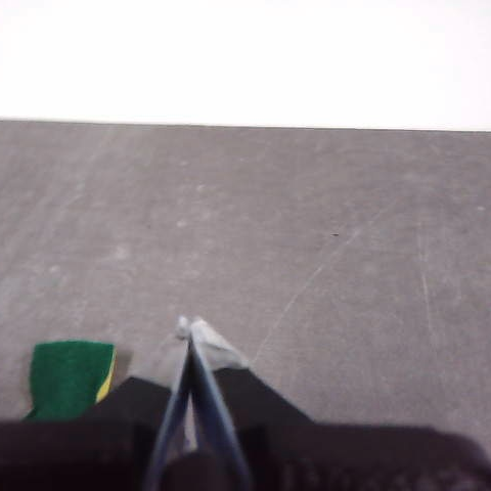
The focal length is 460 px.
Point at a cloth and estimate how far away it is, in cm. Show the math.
Position in the image: (72, 380)
Edge pixels: (29, 378), (110, 384)
Size in the image = sqrt((110 - 29)**2 + (384 - 378)**2) = 81 px
Actual size ~ 6.4 cm
Distance = focal length * actual size / size in the image = 460 * 6.4 / 81 = 36.3 cm
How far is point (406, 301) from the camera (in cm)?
46.2
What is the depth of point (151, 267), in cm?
50.6
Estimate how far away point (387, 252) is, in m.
0.52
